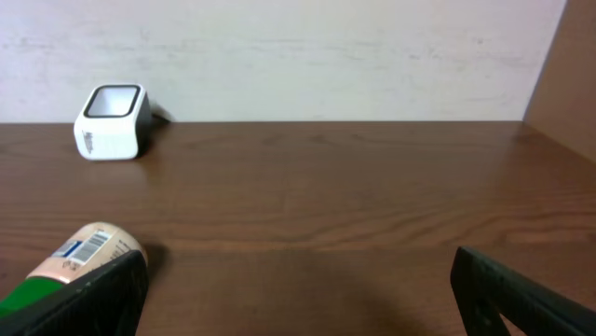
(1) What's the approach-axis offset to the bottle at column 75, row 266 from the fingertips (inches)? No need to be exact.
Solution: Around 4 in to go.
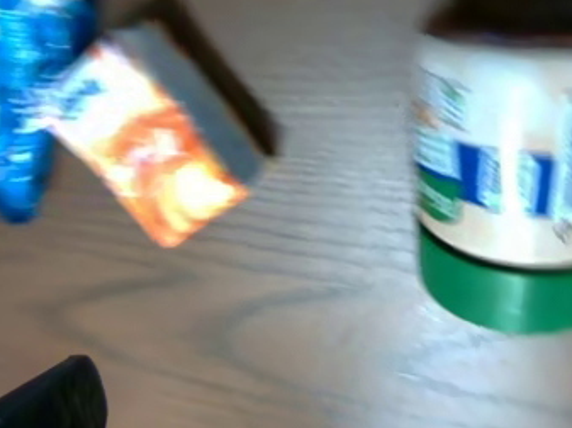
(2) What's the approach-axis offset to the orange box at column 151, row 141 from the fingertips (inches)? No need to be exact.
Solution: Around 5 in to go.
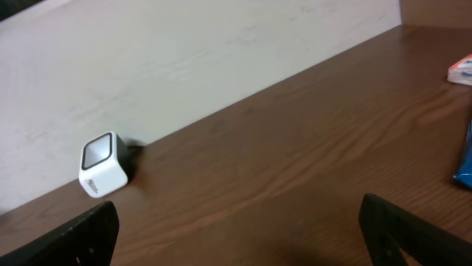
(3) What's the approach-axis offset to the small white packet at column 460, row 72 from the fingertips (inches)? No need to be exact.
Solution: Around 11 in to go.
